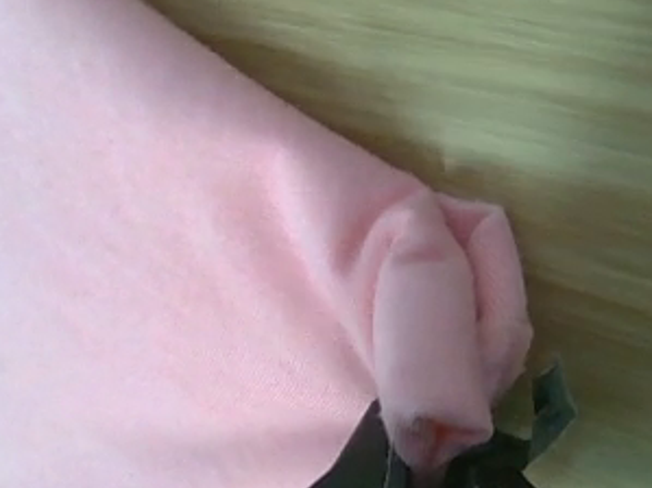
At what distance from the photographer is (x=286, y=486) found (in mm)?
166

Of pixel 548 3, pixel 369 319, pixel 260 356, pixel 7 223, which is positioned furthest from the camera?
pixel 7 223

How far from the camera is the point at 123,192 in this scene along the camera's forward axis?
165 mm

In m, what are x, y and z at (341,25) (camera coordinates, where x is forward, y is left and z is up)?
(0.133, -0.003, 0.033)

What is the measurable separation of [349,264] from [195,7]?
0.051 m

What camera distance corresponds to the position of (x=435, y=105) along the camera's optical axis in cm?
12.8

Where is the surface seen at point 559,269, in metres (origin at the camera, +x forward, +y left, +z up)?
(0.125, -0.035, -0.004)

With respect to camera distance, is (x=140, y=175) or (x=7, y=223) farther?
(x=7, y=223)

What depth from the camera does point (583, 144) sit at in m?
0.116

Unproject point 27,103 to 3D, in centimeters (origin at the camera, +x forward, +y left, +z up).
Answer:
(17.4, 5.6, 2.6)

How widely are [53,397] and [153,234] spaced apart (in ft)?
0.208

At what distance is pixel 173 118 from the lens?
0.151 m

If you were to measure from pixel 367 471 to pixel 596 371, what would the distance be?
0.147ft

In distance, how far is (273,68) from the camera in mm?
144

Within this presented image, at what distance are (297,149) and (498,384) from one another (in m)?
0.048

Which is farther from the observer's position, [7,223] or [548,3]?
[7,223]

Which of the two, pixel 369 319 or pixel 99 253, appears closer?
pixel 369 319

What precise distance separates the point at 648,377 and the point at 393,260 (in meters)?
0.042

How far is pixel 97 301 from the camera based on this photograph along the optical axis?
0.182 m

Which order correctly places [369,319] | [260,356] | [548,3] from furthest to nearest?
[260,356]
[369,319]
[548,3]

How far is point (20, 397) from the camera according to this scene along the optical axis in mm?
215

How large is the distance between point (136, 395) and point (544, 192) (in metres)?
0.102

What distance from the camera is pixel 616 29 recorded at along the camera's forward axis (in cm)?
10.8
